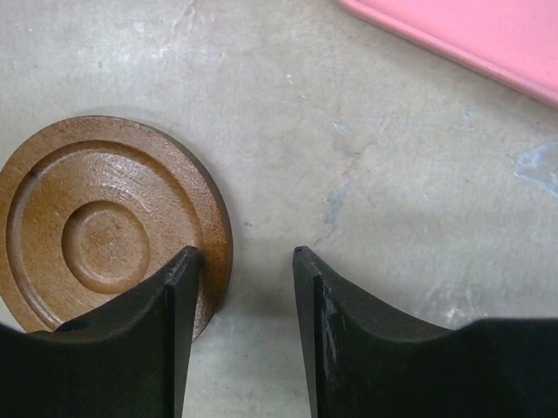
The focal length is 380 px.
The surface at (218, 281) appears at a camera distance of 15.1 centimeters.
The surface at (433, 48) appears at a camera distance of 13.7 centimeters.
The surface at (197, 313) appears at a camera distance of 15.2 centimeters.
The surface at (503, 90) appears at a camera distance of 14.2 centimeters.
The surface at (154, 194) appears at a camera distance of 15.0 centimeters.
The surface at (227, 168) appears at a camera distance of 15.4 centimeters.
